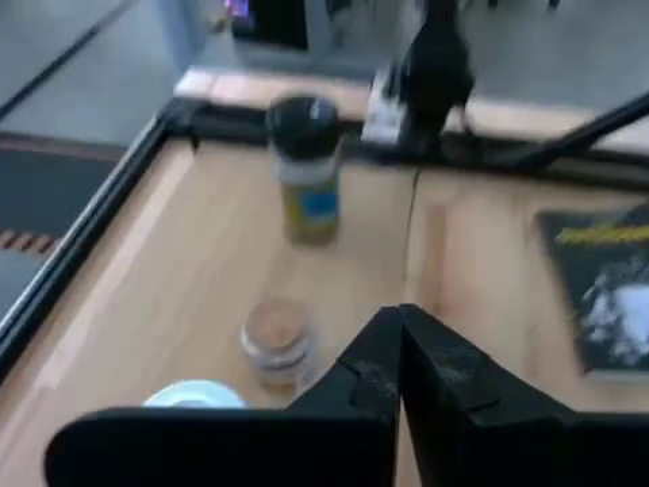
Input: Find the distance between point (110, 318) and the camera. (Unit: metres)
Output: 0.302 metres.
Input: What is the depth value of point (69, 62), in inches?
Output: I'd say 91.4 inches.
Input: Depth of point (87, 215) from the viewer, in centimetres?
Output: 55.3 centimetres or so.
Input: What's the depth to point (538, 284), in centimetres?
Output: Estimated at 47.6 centimetres.
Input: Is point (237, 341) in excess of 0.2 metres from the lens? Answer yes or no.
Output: Yes
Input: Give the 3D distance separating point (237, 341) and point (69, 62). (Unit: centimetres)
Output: Around 257.0 centimetres.
